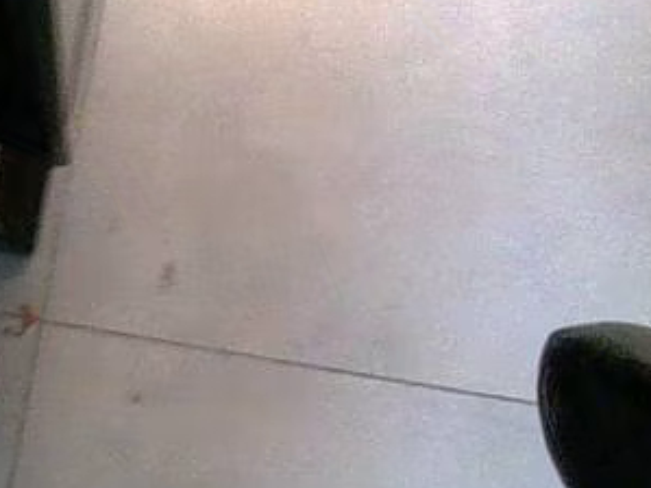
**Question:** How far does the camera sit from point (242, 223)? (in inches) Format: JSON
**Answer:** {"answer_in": 28.0}

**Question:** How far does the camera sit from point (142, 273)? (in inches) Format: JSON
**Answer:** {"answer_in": 27.0}

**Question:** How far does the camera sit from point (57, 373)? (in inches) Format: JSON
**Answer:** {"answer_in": 25.6}

